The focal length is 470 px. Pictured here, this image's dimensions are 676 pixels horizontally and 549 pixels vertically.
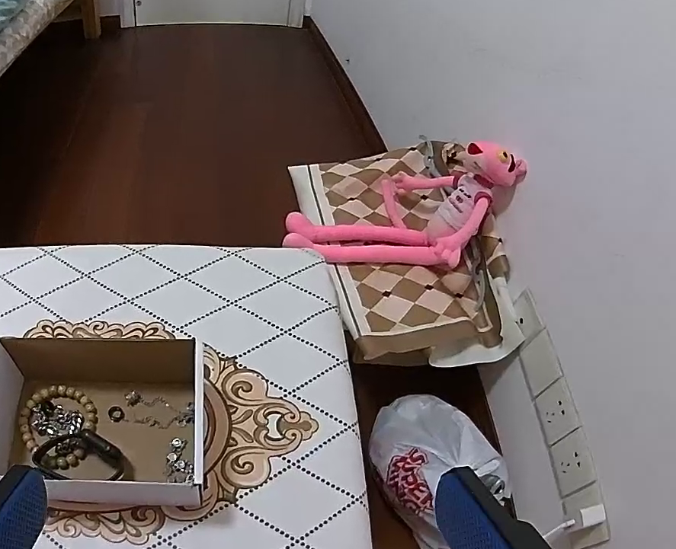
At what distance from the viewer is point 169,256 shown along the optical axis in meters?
0.488

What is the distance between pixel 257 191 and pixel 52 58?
1349 millimetres

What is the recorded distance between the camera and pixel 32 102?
1.418m

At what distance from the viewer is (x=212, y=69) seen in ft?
5.725

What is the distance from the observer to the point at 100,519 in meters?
0.296

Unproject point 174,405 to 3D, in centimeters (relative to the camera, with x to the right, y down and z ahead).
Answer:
(-14.0, 11.2, 37.6)

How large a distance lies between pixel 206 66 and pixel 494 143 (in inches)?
55.37

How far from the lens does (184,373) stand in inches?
14.91

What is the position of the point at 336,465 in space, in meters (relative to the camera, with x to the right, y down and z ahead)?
(0.003, 0.161, 0.378)

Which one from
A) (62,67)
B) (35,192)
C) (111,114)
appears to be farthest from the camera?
(62,67)

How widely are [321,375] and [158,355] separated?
6.04 inches

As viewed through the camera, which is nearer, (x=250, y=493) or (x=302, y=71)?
(x=250, y=493)

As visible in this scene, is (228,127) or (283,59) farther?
(283,59)

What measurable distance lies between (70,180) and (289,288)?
1011 mm

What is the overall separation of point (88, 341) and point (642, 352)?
64.0 cm

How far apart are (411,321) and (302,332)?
1.206ft

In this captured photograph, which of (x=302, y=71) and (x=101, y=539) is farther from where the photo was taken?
(x=302, y=71)

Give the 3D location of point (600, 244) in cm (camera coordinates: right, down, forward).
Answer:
(38.8, -5.4, 61.4)

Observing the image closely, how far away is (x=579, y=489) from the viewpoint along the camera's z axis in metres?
0.595

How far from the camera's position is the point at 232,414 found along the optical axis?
0.386 metres

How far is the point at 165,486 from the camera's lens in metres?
0.272

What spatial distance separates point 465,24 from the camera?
2.968 ft

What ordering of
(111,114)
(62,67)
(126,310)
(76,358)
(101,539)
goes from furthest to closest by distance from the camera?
(62,67) → (111,114) → (126,310) → (76,358) → (101,539)
